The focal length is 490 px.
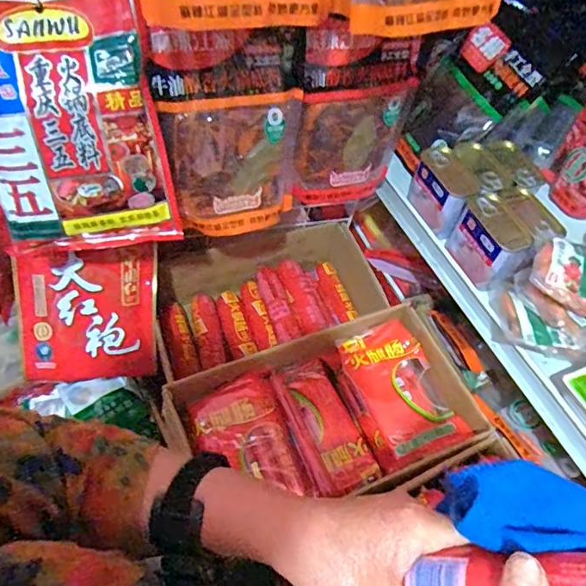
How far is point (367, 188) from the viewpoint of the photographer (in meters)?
0.69

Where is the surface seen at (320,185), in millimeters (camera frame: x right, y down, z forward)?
(37, -147, 673)

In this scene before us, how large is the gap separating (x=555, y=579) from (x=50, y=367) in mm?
620

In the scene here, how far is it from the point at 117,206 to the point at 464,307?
1.549 ft

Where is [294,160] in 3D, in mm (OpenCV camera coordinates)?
(2, -170, 631)

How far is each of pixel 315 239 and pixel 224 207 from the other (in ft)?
0.95

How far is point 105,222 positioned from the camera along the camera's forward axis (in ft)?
1.68

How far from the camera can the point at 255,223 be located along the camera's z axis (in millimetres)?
602

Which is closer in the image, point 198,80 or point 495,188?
point 198,80

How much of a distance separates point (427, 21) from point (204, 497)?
1.426ft

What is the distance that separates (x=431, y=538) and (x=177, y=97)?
0.45 metres

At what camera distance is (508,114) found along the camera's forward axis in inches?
27.49

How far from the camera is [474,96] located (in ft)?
2.36

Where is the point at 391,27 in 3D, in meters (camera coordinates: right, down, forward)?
(0.087, -0.236, 0.437)

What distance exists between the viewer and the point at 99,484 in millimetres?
318

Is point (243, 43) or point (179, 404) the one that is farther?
point (179, 404)

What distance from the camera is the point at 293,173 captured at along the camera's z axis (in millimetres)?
643

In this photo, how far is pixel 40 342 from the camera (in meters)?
0.64

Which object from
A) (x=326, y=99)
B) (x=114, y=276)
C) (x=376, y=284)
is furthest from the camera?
(x=376, y=284)

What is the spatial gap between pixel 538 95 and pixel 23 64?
63.3 centimetres

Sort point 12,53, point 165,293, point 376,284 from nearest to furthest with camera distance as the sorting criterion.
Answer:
point 12,53 → point 165,293 → point 376,284

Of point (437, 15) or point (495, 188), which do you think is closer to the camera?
point (437, 15)

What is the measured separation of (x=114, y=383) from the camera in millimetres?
891
